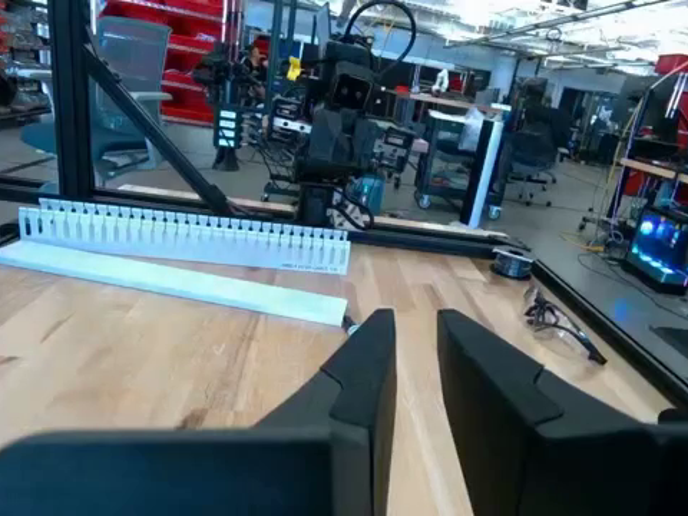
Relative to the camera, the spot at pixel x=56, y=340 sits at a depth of 0.38 m.
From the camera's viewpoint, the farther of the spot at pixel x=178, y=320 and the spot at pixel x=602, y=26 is the spot at pixel x=602, y=26.
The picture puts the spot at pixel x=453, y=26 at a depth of 3.96 m.
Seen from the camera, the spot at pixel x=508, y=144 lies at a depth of 3.46 m.
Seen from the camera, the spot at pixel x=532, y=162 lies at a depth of 3.57 m.
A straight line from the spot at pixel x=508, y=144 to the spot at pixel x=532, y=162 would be 0.28 m long.
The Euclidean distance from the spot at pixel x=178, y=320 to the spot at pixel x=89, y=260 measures 0.16 m.
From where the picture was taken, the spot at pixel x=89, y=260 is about 0.52 m away.
